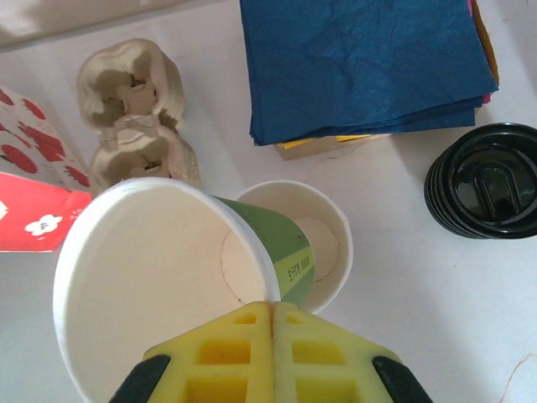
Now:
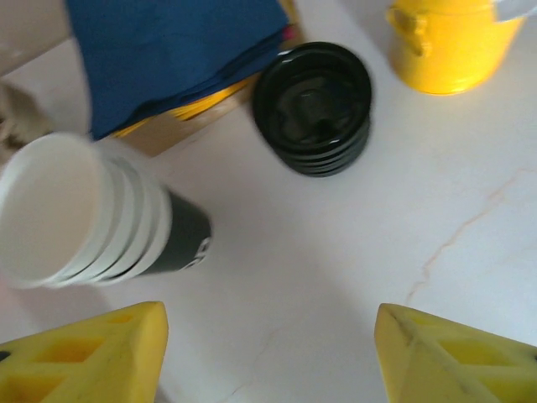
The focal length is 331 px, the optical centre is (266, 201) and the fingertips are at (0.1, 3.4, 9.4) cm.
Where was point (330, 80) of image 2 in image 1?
[520, 161]
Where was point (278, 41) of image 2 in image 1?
[474, 105]
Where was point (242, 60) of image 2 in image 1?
[431, 112]
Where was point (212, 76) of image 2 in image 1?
[395, 118]
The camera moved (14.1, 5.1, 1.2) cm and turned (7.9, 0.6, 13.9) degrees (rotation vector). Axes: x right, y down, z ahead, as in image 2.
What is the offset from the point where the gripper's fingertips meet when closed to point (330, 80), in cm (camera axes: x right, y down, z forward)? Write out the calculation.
In image 1: (520, 161)
Lens distortion: small
Corrected for the turn = (520, 161) rotated by (-7.9, -0.6, -13.9) degrees = (499, 149)
Disparity in x = 499 - 330 = 169 px
Pixels from centre = 499 - 266 = 233 px
Depth = (focal length * move right - pixels from centre * move ahead) / disparity = (331 * 14.1 - 233 * 1.2) / 169 = (4667.1 - 279.6) / 169 = 4387.5 / 169 = 26.0 cm
Right of the camera = (x - centre x) * depth / focal length = (330 - 266) * 26.0 / 331 = 5.0 cm
Down from the camera = (y - centre y) * depth / focal length = (80 - 201) * 26.0 / 331 = -9.5 cm
Offset = (right, down, depth) - fingertips = (5.0, -9.5, 26.0) - (0.1, 3.4, 9.4) = (4.9, -12.9, 16.6) cm
Would the fingertips close on that exact spot? no
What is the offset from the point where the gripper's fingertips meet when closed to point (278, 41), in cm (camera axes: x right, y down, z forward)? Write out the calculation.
In image 1: (474, 105)
Lens distortion: small
Corrected for the turn = (474, 105) rotated by (-7.9, -0.6, -13.9) degrees = (439, 109)
Disparity in x = 439 - 278 = 161 px
Pixels from centre = 439 - 266 = 173 px
Depth = (focal length * move right - pixels from centre * move ahead) / disparity = (331 * 14.1 - 173 * 1.2) / 161 = (4667.1 - 207.6) / 161 = 4459.5 / 161 = 27.7 cm
Right of the camera = (x - centre x) * depth / focal length = (278 - 266) * 27.7 / 331 = 1.0 cm
Down from the camera = (y - centre y) * depth / focal length = (41 - 201) * 27.7 / 331 = -13.4 cm
Offset = (right, down, depth) - fingertips = (1.0, -13.4, 27.7) - (0.1, 3.4, 9.4) = (0.9, -16.8, 18.3) cm
Would the fingertips close on that exact spot? no
